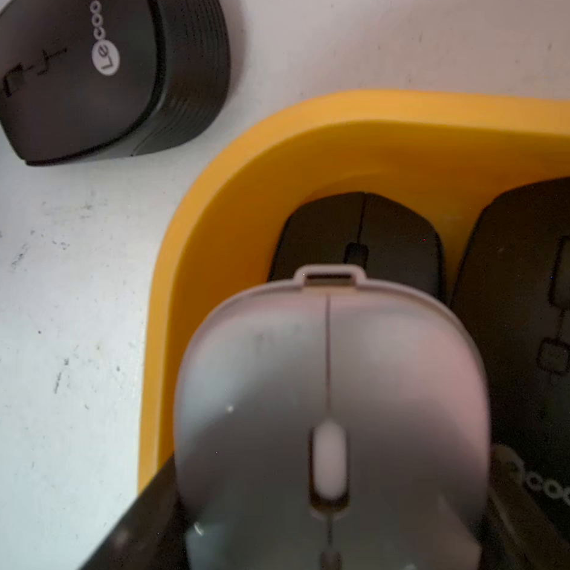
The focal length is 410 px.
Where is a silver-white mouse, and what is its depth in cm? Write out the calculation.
Location: (333, 478)
Edges: (174, 433), (489, 433)
Apparent size = 489 − 174 = 315 px
Physical size ≈ 6.1 cm
Depth = focal length × physical size ÷ apparent size = 410 × 6.1 ÷ 315 = 7.9 cm
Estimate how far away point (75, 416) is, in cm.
18.3
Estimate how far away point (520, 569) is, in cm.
6.7
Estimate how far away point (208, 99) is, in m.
0.145
